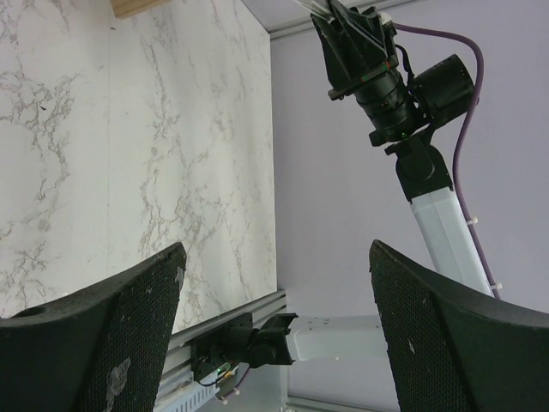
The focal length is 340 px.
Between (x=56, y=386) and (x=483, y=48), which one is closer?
(x=56, y=386)

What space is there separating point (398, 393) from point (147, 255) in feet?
1.42

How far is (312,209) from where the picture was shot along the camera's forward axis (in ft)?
2.96

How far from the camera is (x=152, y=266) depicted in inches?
4.47

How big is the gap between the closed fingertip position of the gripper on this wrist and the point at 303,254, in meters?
0.77

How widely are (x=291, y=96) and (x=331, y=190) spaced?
28.8cm

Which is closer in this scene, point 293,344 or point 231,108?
point 293,344

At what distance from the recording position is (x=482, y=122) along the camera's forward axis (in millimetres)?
752

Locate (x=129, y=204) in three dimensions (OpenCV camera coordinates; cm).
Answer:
(-20.5, -0.3, 45.6)

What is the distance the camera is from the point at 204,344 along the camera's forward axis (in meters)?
0.57

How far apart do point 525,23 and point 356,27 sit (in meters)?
0.65

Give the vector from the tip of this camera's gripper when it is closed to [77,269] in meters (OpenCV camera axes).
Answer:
(-0.231, 0.054, 0.235)

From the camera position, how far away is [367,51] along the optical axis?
0.34m

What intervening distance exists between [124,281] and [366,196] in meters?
0.80

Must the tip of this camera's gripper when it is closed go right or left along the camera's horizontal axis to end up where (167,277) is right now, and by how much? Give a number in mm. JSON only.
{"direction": "left", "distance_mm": 41}

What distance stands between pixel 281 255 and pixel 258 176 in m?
0.24

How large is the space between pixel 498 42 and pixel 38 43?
2.842 feet

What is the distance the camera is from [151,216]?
1.618ft

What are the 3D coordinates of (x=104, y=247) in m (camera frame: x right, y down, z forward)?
(-0.219, 0.051, 0.417)

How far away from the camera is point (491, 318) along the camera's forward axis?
69mm

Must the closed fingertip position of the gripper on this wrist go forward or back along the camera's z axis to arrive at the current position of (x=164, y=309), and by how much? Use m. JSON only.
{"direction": "back", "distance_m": 0.027}

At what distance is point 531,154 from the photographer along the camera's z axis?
712mm

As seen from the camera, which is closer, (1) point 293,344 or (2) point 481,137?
(1) point 293,344

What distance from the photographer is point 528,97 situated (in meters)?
0.72

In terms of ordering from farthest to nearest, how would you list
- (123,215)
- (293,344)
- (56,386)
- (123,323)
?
(293,344) → (123,215) → (123,323) → (56,386)

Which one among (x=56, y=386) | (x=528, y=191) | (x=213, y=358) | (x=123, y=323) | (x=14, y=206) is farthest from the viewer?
(x=528, y=191)

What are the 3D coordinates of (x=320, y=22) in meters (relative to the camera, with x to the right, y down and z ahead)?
(0.039, -0.178, 0.321)
